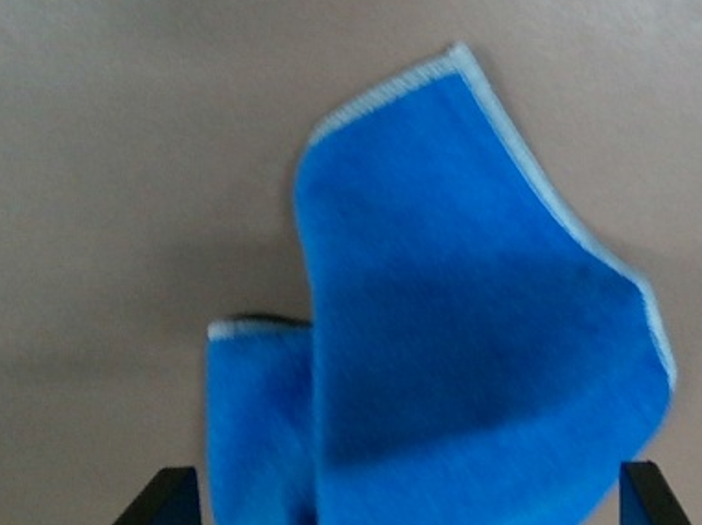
Give the distance from the end effector fingertips to the blue cloth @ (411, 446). (in mm)
42
